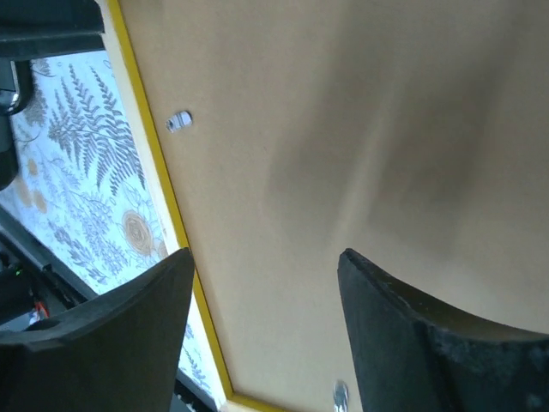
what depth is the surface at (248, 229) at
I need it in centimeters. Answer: Looks like 21.7 centimeters.
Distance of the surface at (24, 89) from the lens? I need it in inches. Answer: The surface at (24, 89) sits about 12.5 inches away.
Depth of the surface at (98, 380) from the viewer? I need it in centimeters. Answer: 6.4 centimeters.
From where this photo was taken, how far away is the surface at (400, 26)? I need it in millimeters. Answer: Somewhere near 141 millimeters.
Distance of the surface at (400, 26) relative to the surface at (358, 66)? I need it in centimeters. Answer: Around 2.1 centimeters, point to point.
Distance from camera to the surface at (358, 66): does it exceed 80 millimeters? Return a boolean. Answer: True
